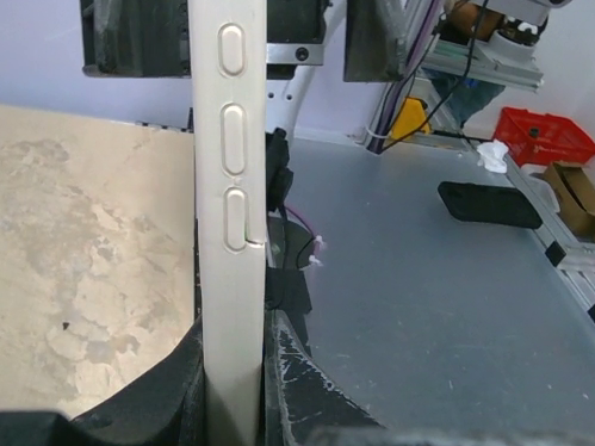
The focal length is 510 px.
Can you estimate how far the spot at pixel (538,375) is from the spot at pixel (212,290) (centimeters)?
57.6

Can you estimate how far the spot at pixel (180,57) is from the spot at pixel (572,174) (centimeters)?
300.2

What's the distance from my viewpoint to the spot at pixel (538,375) (centimeters)?
57.1

